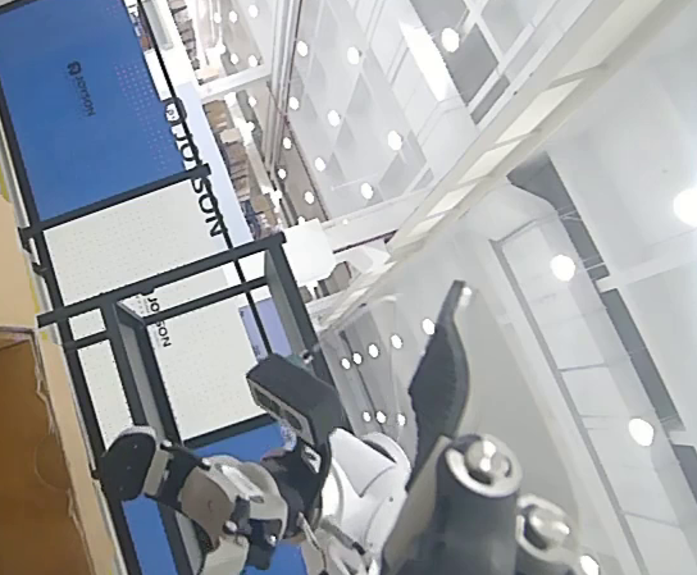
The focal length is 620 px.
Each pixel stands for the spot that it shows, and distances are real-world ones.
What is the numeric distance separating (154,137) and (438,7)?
9.057ft

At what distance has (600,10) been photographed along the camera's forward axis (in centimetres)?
482.2

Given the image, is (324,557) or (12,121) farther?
(12,121)

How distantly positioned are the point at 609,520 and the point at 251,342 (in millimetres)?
3902

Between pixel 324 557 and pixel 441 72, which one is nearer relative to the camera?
pixel 324 557

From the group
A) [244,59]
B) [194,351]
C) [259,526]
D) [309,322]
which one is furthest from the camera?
[244,59]

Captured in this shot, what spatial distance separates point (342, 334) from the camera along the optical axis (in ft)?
19.978

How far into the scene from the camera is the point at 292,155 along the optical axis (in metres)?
5.432

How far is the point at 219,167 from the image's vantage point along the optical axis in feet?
11.894

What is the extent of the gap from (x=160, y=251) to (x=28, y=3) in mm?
1891

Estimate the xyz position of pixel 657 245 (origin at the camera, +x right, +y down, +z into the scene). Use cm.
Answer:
(222.6, -32.2, 532.8)

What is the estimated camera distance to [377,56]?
17.471 feet

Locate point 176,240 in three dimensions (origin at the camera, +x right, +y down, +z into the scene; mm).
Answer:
(-923, -259, 3303)

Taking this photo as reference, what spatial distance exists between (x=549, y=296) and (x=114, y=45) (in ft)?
13.693

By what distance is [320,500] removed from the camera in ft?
1.617

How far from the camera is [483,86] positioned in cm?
530.7

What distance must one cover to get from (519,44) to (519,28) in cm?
11.8

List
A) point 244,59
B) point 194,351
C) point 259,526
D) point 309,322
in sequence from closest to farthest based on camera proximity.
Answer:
point 259,526, point 309,322, point 194,351, point 244,59

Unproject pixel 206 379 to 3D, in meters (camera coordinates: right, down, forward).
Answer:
(-0.724, 0.492, 3.212)

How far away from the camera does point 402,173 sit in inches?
223.61

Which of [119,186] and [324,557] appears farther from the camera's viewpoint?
[119,186]

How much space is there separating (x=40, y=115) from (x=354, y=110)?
2.927 meters

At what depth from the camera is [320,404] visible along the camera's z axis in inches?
16.86
